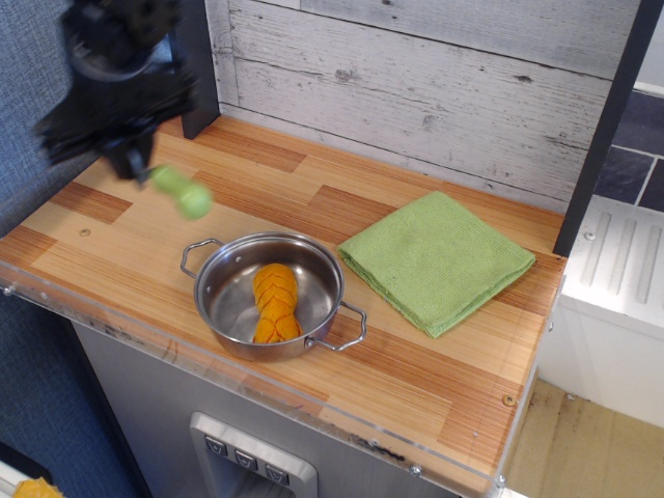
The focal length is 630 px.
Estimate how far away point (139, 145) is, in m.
0.41
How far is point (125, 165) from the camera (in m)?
0.41
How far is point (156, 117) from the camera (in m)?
0.40
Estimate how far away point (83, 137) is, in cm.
38.4
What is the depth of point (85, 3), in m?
0.31
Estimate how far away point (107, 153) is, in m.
0.39
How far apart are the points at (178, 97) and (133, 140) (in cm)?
4.2
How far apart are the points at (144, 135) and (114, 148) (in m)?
0.02
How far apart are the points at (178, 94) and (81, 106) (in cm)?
6.5
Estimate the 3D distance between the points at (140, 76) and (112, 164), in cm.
7.1
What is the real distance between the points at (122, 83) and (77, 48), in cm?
2.9
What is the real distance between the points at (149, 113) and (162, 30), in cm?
7.4
